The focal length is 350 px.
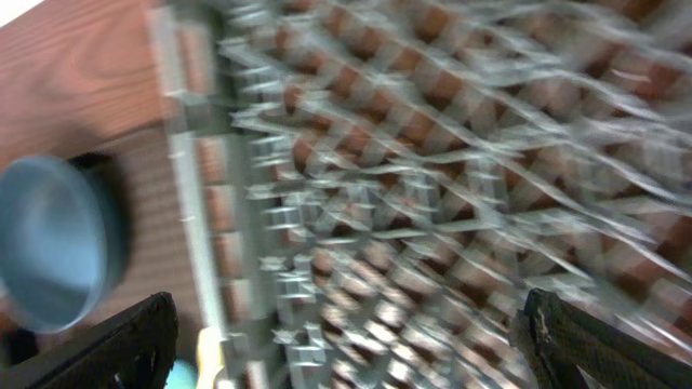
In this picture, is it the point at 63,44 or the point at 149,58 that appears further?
the point at 63,44

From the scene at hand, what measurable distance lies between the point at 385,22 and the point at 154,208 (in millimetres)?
318

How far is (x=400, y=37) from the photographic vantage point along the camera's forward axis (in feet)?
0.936

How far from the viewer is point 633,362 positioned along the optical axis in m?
0.061

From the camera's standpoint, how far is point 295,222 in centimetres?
32.8

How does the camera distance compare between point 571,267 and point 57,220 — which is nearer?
point 571,267

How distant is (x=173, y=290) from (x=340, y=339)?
205 mm

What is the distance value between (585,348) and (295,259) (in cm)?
28.1

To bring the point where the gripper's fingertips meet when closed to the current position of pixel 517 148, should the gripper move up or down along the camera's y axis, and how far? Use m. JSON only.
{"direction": "up", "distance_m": 0.068}

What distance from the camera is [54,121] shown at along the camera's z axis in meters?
0.445

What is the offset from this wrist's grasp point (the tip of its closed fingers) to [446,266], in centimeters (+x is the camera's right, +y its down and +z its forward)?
(8.6, 2.6, 19.7)

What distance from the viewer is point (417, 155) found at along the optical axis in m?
0.288

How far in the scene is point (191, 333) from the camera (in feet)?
1.301

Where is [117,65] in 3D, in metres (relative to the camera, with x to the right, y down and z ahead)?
(-0.262, -0.148, 0.404)

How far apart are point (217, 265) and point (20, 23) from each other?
460mm

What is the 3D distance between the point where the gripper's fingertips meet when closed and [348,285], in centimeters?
23.8

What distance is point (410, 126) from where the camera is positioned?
0.966 ft

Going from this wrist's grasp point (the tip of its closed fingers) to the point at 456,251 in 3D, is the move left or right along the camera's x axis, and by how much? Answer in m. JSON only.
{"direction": "right", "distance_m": 0.092}

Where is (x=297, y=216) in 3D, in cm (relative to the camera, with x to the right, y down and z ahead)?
(-4.2, 2.2, 32.7)

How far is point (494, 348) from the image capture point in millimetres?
286

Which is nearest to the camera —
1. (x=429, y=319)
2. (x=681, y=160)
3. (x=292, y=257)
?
(x=681, y=160)

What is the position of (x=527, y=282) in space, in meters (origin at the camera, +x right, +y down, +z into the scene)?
(0.140, 0.068, 0.265)

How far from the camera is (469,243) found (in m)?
0.279

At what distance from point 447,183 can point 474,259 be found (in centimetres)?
6.5

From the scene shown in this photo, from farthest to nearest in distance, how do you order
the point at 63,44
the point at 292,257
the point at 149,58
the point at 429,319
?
the point at 63,44, the point at 149,58, the point at 292,257, the point at 429,319

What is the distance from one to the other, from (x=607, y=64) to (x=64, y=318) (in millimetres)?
602

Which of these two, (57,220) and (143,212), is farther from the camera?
(57,220)
